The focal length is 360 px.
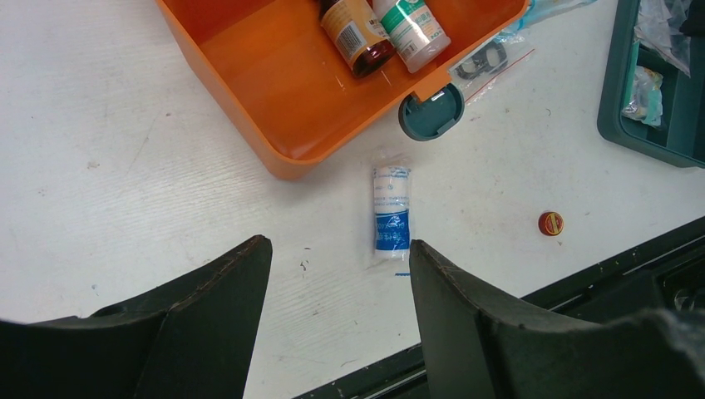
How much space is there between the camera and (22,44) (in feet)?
0.926

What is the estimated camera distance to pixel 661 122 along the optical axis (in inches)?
16.91

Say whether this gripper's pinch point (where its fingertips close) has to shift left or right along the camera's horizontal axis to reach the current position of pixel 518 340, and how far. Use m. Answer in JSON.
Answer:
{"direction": "right", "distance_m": 0.029}

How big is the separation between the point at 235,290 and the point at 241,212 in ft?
0.709

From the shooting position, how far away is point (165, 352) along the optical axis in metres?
0.068

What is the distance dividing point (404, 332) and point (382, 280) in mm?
55

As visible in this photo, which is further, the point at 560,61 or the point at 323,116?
the point at 560,61

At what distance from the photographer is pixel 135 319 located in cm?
6.5

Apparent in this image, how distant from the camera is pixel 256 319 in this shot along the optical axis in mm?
131

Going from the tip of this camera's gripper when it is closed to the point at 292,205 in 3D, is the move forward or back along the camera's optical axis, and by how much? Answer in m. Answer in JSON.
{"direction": "forward", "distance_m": 0.176}

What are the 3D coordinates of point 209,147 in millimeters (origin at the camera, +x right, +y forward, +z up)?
(-123, 311, 49)

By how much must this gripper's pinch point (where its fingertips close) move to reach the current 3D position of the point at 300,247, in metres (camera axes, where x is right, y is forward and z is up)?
(-0.040, 0.176, -0.022)

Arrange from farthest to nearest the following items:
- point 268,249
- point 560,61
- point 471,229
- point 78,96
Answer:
point 560,61 → point 471,229 → point 78,96 → point 268,249

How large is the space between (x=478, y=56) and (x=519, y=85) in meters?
0.057

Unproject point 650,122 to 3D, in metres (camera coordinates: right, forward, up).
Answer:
(0.346, 0.410, 0.094)

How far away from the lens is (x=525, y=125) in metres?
0.389

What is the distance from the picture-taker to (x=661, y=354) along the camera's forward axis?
0.105 ft

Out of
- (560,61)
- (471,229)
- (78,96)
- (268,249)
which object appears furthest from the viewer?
(560,61)

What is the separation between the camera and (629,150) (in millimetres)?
422

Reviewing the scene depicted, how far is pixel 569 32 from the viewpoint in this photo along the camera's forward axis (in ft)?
1.345

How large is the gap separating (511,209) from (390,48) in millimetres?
207

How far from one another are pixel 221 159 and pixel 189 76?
0.077 m

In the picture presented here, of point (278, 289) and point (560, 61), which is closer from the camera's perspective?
point (278, 289)

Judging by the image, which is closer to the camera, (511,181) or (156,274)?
(156,274)

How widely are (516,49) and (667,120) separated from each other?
218mm

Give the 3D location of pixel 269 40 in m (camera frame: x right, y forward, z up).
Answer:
(-0.074, 0.327, 0.150)

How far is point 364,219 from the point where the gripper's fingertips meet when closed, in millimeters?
192
